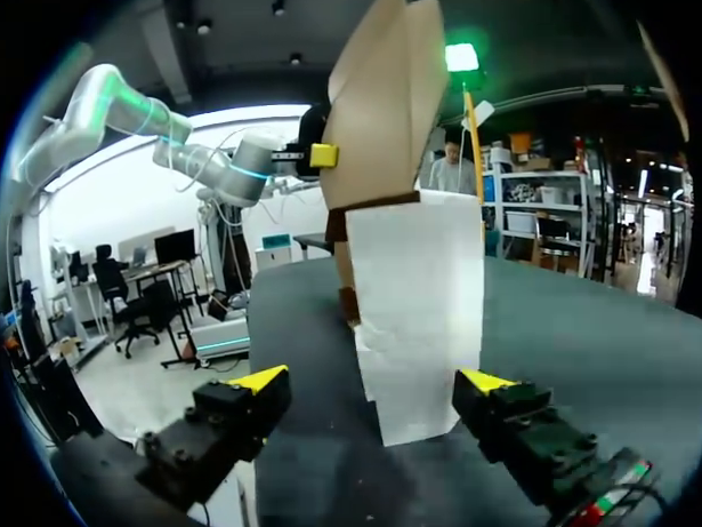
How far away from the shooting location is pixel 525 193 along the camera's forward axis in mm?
2184

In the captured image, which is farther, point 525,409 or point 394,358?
point 394,358

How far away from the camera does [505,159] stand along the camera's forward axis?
2318 mm

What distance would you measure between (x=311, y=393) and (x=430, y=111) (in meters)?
0.208

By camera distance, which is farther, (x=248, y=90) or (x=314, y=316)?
(x=248, y=90)

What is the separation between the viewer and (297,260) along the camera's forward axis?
3.026 m

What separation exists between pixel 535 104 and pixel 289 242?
3.801 m

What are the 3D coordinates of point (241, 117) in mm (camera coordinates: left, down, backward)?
(1504, -1977, -2543)

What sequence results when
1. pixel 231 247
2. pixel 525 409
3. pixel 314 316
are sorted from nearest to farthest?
pixel 525 409
pixel 314 316
pixel 231 247

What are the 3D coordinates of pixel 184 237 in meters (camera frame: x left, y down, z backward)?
(1.329, -0.229, -1.562)

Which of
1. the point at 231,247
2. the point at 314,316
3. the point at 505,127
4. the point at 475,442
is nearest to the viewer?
the point at 475,442

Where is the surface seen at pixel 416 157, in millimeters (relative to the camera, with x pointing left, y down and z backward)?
(-28, -48, -97)

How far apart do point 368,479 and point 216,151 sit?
630mm

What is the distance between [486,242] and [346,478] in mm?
2982

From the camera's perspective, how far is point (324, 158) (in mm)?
244

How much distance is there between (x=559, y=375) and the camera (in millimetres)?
136

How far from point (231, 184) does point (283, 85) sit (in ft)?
10.300

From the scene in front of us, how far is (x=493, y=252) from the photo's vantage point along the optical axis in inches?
103.25

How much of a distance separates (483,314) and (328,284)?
1.042ft

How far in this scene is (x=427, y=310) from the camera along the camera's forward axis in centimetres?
10.3

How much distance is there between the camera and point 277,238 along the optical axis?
2847mm

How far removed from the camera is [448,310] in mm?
104

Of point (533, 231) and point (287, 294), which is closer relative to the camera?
point (287, 294)
